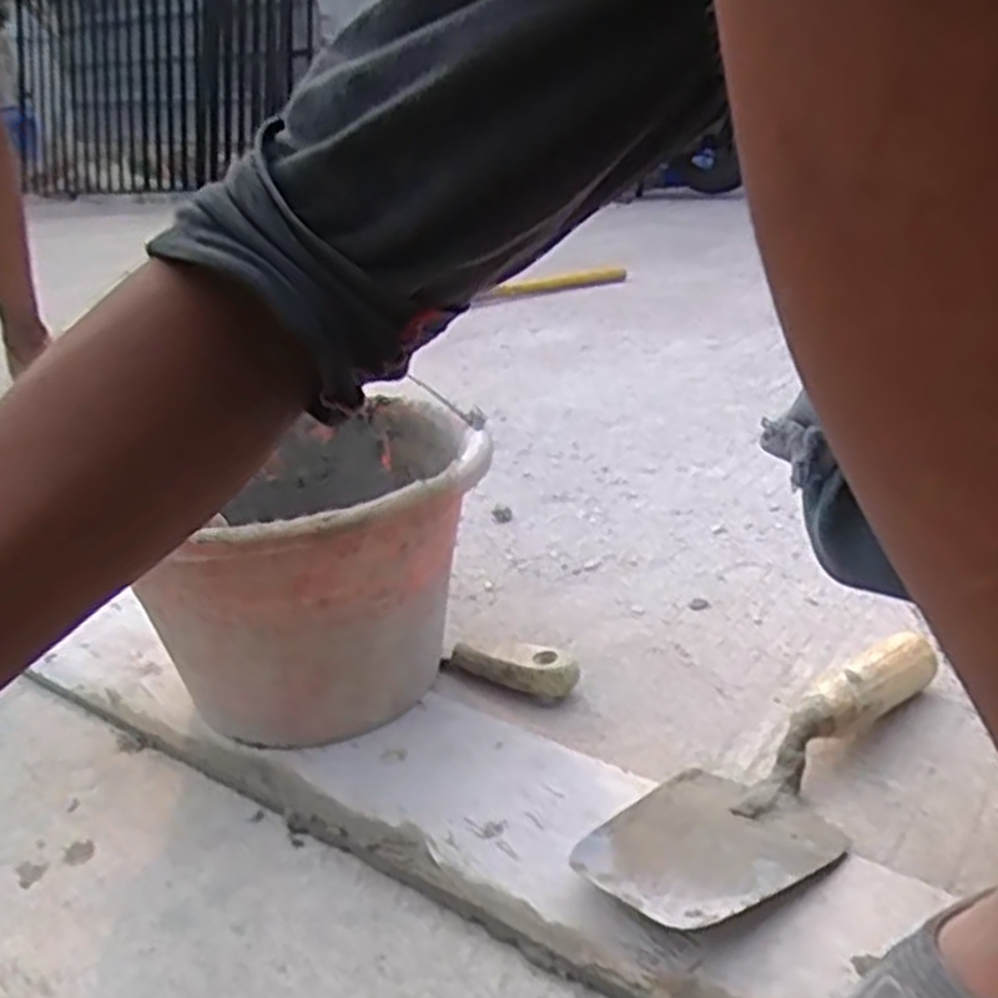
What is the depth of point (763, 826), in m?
0.460
